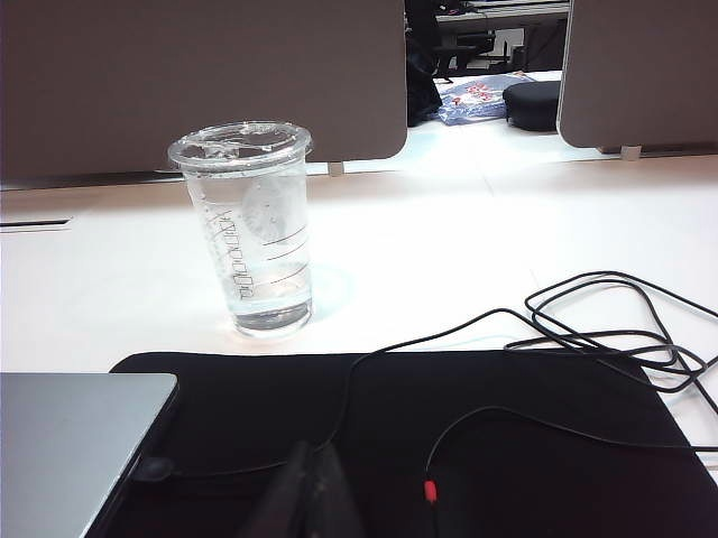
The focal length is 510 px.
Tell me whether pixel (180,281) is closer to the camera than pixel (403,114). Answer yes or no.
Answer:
Yes.
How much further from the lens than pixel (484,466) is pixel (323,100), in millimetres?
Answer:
Approx. 397 mm.
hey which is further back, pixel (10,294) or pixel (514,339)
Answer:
Pixel (10,294).
